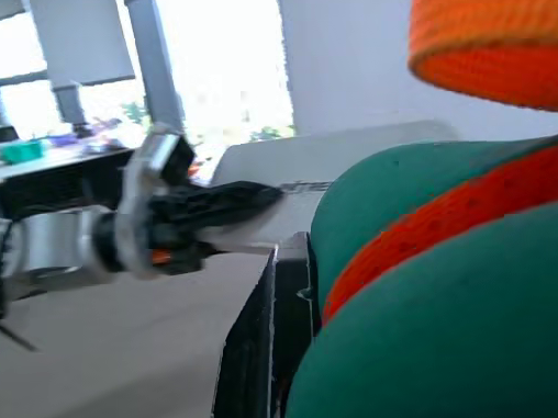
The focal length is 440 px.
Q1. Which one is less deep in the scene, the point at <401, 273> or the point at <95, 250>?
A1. the point at <401, 273>

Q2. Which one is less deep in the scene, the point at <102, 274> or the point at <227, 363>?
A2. the point at <227, 363>

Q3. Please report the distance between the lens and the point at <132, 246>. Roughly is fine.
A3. 32 cm

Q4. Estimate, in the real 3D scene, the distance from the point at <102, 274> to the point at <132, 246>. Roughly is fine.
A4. 4 cm

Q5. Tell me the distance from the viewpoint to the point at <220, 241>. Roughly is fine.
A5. 31 cm

